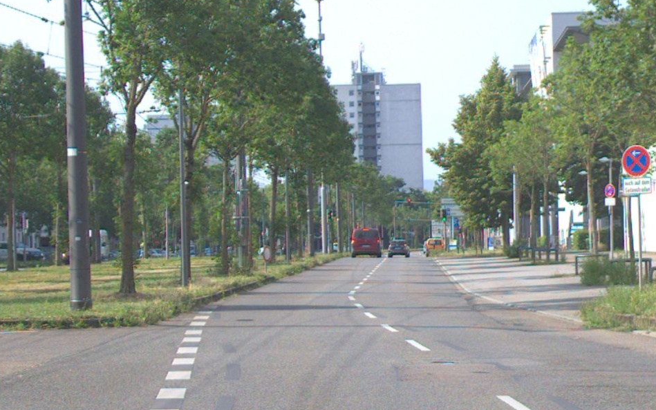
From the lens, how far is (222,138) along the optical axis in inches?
2455

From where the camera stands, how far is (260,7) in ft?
162

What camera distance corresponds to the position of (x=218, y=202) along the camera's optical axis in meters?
62.3

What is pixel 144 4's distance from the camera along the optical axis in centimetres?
5135

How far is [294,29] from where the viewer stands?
196 ft

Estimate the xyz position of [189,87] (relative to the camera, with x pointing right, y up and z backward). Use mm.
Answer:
(-3021, 2549, -51982)

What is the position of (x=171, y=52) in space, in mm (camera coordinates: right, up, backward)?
(-3221, 3127, -49108)

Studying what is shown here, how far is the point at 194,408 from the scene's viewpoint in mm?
20692

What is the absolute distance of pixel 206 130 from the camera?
62.0 meters

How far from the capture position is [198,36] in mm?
47227

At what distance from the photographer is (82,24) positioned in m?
48.5
